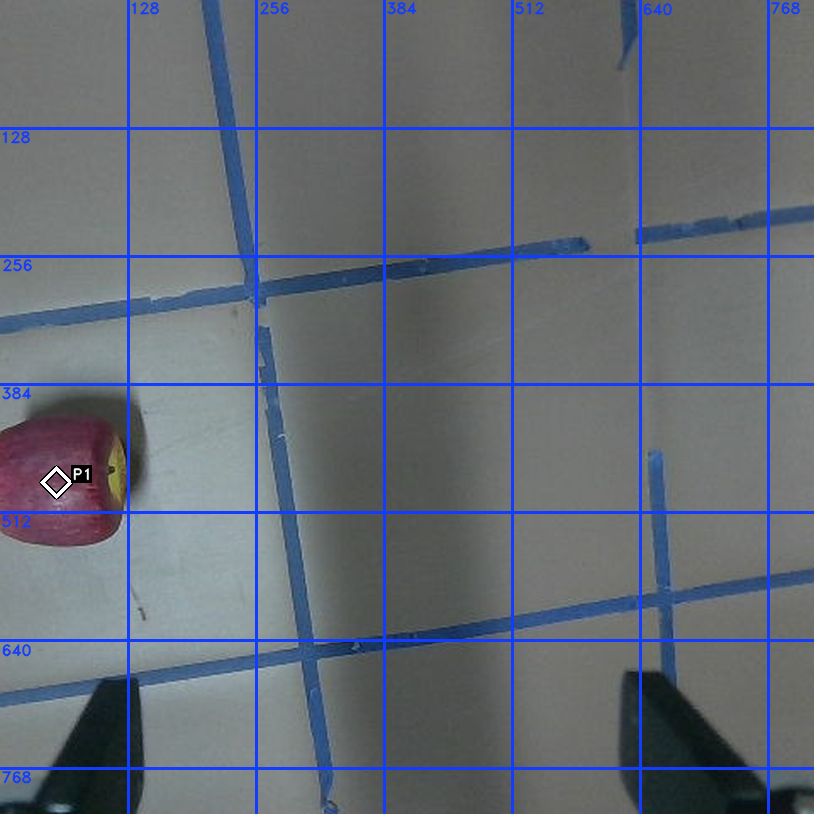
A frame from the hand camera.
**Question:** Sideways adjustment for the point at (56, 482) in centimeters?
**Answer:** 15.3 centimetres to the left

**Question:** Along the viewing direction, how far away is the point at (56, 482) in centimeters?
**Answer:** 42.3 centimetres

